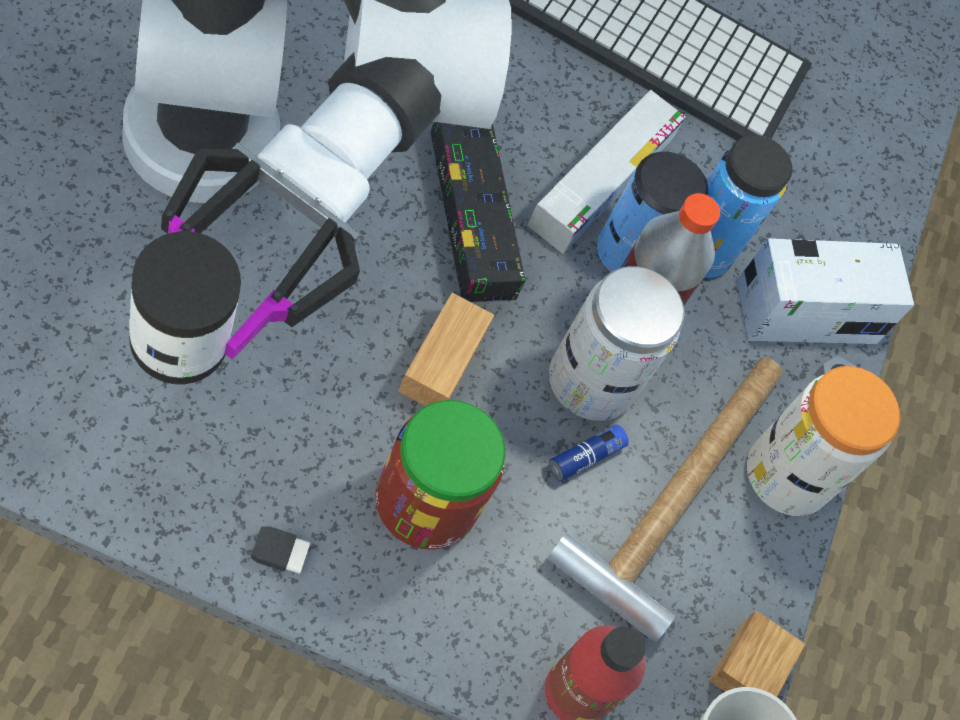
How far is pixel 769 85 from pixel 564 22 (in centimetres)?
21.5

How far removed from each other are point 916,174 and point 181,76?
2.456ft

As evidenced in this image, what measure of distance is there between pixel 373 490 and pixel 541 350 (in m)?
0.205

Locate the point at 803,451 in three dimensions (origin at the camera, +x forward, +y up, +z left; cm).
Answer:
(124.3, -7.4, -26.1)

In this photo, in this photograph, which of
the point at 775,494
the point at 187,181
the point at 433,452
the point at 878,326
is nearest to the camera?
the point at 187,181

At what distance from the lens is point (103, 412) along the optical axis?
1.235 meters

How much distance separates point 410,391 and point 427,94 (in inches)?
10.78

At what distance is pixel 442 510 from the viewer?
116.3cm

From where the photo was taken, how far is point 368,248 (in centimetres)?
136.0

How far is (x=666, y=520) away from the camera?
4.185ft

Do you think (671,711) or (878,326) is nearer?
(671,711)

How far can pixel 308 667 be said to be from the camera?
6.687 ft

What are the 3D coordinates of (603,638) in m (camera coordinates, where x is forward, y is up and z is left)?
(1.129, -0.204, -0.090)

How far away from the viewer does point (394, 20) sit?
3.681 feet

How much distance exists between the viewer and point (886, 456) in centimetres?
239.1

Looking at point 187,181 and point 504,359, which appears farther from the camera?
point 504,359

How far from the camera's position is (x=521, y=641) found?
1226 millimetres
